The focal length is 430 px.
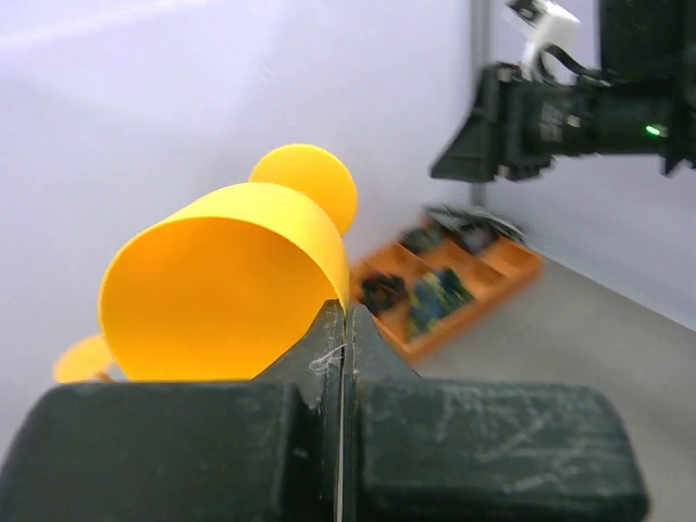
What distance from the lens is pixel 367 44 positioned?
73.3cm

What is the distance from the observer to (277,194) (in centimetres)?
16.6

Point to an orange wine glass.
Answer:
[223,285]

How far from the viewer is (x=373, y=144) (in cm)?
83.4

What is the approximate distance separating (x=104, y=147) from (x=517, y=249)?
2.453 feet

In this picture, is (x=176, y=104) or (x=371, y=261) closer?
(x=176, y=104)

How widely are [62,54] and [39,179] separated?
0.535 ft

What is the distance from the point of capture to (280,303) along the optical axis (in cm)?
19.1

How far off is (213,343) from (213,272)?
30 mm

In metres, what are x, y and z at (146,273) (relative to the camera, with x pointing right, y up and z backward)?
(-0.074, -0.004, -0.156)

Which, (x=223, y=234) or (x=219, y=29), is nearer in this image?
(x=223, y=234)

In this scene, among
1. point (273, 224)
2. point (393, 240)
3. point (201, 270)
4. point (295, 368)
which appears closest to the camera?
point (295, 368)

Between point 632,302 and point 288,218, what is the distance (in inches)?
32.44

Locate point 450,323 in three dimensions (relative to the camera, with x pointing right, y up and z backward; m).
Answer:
(0.181, -0.107, -0.752)

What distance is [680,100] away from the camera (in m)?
0.283

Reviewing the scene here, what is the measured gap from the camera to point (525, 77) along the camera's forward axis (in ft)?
1.149

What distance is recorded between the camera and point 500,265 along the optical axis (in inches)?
33.97

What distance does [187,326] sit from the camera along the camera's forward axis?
0.560 ft
